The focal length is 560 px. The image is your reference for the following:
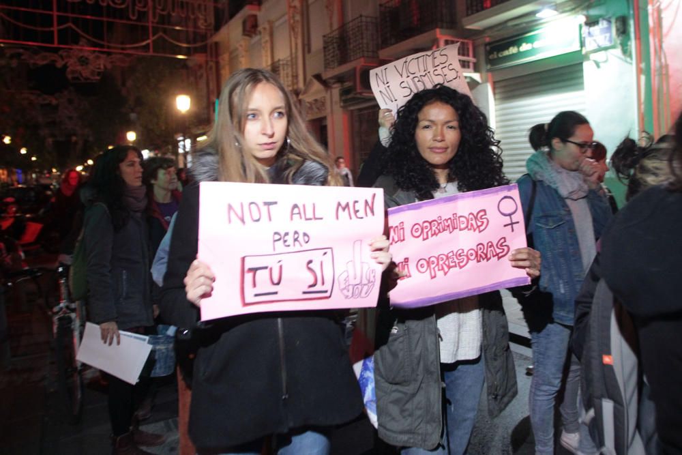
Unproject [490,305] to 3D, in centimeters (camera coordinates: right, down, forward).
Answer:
(71, 37, 264)

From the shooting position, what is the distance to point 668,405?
1.41 m

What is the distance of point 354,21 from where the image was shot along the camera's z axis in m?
18.4

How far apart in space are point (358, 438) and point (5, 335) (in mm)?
5385

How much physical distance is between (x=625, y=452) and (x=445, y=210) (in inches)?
44.9

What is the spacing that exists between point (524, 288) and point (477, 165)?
0.69m

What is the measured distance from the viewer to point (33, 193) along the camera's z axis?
32750 mm

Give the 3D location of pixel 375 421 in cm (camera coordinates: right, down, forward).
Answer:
(15, 87, 248)

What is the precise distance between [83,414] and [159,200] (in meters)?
1.94

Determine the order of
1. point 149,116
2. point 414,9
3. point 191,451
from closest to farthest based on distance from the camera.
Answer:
point 191,451 < point 414,9 < point 149,116

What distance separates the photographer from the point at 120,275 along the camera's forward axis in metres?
3.62

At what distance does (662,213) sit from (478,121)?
4.89 ft

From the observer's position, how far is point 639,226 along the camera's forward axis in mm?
1403

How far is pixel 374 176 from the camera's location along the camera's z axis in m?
3.38

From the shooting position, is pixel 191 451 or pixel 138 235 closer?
pixel 191 451

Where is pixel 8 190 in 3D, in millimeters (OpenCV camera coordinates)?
(-18422, -2041, 30906)

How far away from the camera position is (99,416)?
4672mm

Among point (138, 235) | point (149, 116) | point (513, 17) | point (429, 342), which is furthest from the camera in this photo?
point (149, 116)

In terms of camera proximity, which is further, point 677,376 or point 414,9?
point 414,9

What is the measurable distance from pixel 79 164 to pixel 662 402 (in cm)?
6491

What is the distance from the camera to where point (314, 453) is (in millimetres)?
2004

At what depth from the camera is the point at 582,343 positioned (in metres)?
1.96

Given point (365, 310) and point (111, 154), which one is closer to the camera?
point (365, 310)
